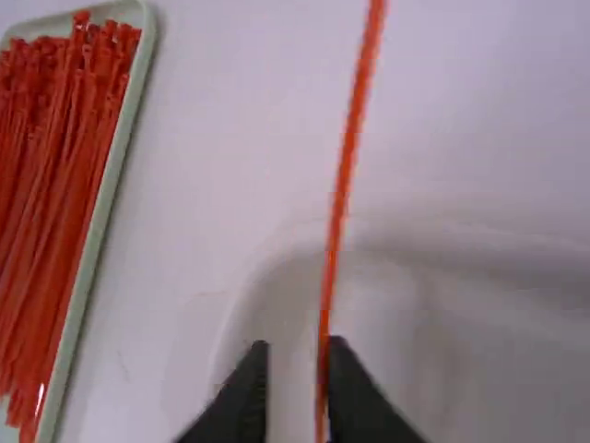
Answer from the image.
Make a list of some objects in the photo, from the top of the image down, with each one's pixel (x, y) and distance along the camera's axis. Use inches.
- white plastic tray: [135, 13]; 10.8 in
- white plastic tray: [477, 333]; 5.2 in

